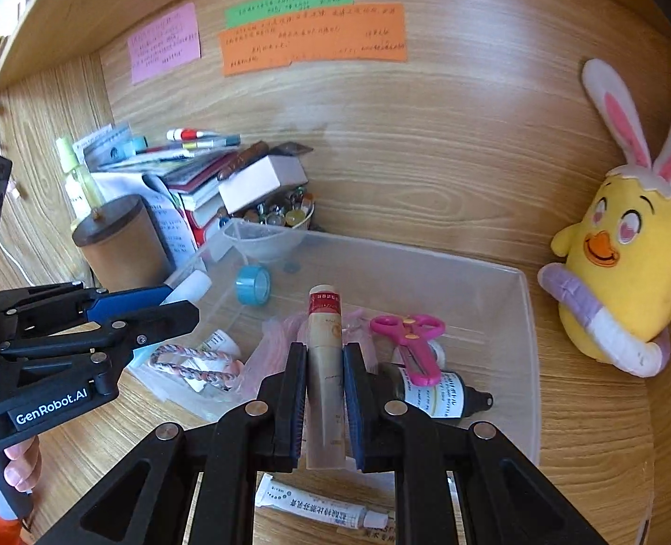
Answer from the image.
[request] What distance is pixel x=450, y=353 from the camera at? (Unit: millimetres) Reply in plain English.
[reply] Pixel x=450, y=353 is at a depth of 222 millimetres.
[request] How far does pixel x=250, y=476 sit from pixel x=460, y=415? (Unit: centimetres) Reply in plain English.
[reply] Measured point to point, pixel x=460, y=415 and pixel x=250, y=476 are 12.8 centimetres apart.
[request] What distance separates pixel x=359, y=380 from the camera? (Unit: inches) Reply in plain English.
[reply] In this image, the depth of pixel x=359, y=380 is roughly 3.6 inches.
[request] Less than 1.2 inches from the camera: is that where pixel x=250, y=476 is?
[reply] No.
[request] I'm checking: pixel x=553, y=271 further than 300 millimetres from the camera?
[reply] No.
